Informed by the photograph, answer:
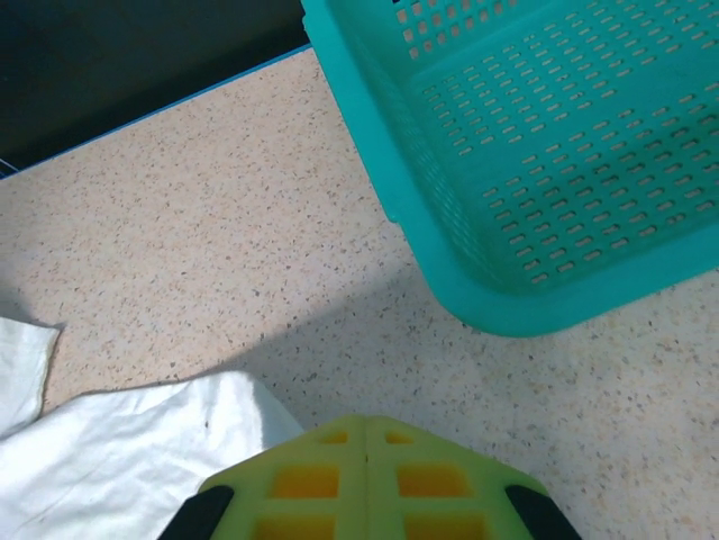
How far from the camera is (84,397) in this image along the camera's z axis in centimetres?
32.0

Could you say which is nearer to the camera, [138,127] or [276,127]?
[276,127]

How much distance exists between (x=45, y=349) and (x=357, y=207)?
28.0cm

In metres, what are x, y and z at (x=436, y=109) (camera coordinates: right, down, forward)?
(0.053, -0.115, 0.306)

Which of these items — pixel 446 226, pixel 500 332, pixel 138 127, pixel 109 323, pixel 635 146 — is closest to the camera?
pixel 500 332

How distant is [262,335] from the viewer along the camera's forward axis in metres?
0.291

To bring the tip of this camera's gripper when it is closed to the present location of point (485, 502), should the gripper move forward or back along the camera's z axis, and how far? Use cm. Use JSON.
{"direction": "back", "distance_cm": 3.4}

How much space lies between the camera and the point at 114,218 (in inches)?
15.16

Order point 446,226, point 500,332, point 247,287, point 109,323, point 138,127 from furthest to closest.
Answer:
point 138,127 → point 109,323 → point 247,287 → point 446,226 → point 500,332

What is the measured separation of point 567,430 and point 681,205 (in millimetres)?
134

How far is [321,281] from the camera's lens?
0.956 ft

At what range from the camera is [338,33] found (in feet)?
0.703

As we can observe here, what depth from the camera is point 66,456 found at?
307 millimetres

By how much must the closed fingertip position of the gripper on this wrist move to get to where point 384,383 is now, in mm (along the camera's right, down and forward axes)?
(12, 28, 160)

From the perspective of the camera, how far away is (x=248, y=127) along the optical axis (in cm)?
36.9

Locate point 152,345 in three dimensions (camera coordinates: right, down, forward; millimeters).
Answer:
(-152, 52, 318)

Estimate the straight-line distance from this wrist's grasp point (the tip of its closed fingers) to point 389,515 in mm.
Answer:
37

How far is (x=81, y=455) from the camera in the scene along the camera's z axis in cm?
30.3

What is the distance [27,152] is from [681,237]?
58.2 cm

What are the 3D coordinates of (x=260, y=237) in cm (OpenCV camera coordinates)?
(-7.4, -2.7, 32.2)

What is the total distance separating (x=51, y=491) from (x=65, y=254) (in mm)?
195

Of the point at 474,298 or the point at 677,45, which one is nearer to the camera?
the point at 474,298

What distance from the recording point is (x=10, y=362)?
36.1 cm

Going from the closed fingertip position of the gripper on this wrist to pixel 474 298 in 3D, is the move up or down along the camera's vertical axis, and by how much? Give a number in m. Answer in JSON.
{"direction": "up", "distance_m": 0.027}

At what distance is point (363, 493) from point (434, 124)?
0.280 m

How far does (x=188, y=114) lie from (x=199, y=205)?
0.352 ft

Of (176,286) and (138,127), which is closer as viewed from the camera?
(176,286)
